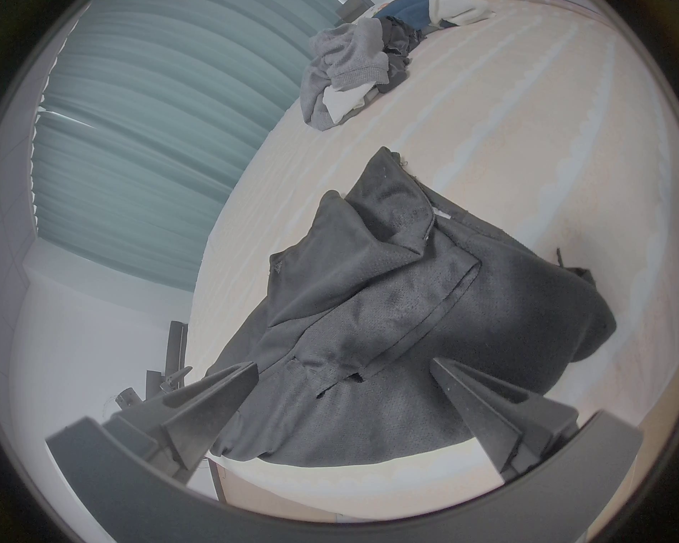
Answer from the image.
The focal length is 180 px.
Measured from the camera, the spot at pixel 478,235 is 3.7 in away.
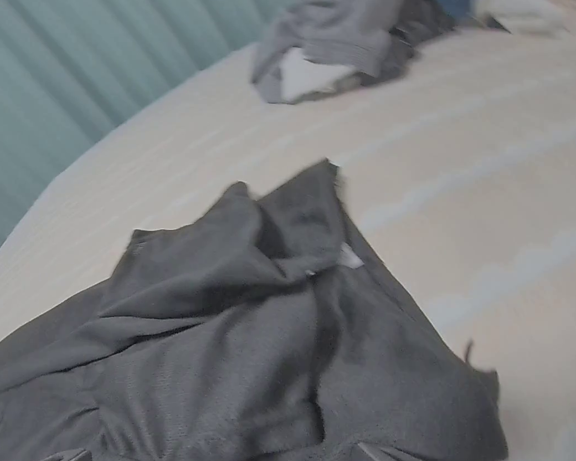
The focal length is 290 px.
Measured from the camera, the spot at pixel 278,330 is 5.1 in away.
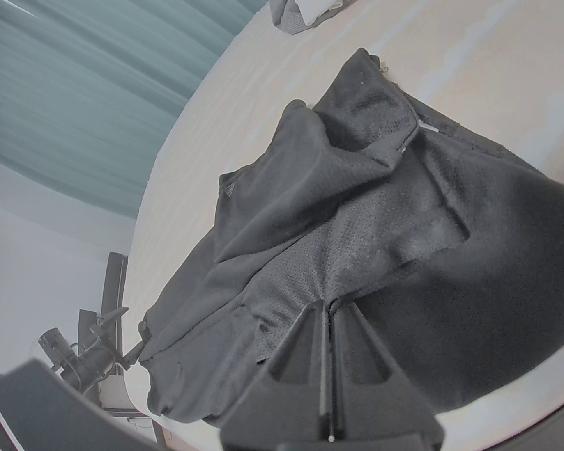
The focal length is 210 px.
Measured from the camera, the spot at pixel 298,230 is 5.2 in away.
